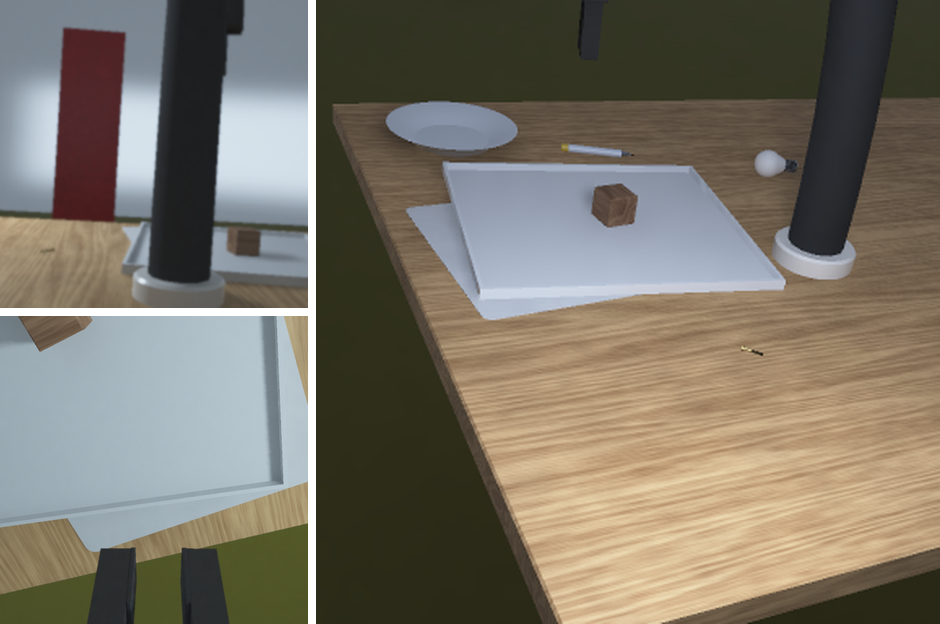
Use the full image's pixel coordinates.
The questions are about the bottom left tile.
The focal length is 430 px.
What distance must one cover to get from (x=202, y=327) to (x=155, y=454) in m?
0.109

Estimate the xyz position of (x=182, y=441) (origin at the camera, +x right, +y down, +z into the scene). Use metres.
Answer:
(0.024, -0.024, 0.353)

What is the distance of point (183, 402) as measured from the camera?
33.6 centimetres

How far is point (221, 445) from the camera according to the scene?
0.353 metres

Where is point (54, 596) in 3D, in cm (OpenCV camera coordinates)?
(-29.6, 37.5, 127.4)

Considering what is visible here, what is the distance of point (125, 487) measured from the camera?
37.6 centimetres

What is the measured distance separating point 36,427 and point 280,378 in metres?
0.197

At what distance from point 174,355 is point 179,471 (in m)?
0.099

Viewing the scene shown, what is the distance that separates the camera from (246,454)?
0.357m

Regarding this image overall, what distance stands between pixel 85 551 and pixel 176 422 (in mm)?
162

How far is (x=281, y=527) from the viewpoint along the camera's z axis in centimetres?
39.7

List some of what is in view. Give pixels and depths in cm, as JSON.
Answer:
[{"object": "tray", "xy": [95, 411], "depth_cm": 34.2}]

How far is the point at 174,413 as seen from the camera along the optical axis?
34.1 centimetres

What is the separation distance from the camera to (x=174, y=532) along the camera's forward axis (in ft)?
1.322

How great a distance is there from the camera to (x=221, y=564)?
1.198 metres
